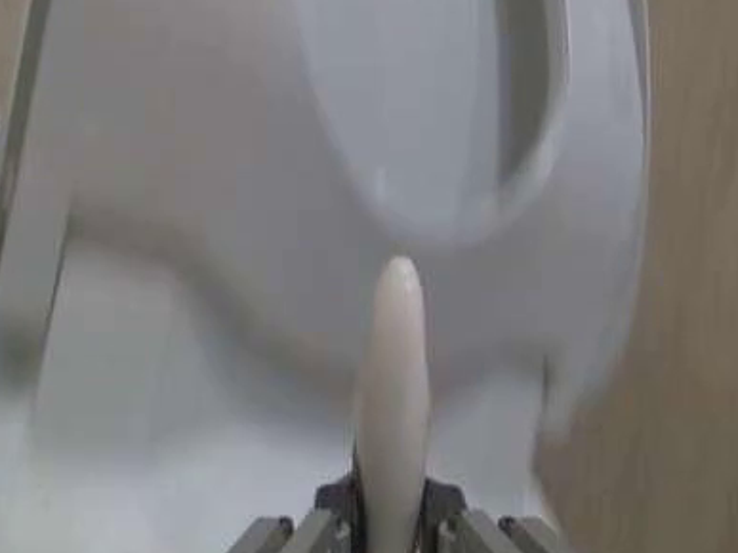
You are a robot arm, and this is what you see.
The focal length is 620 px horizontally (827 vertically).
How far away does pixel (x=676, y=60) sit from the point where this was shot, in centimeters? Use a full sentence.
Looking through the camera, pixel (x=676, y=60) is about 75.1 cm away.
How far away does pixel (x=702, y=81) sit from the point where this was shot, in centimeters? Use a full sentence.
Looking through the camera, pixel (x=702, y=81) is about 72.0 cm away.
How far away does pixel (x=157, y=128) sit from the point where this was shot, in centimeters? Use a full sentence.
Looking through the camera, pixel (x=157, y=128) is about 26.3 cm away.
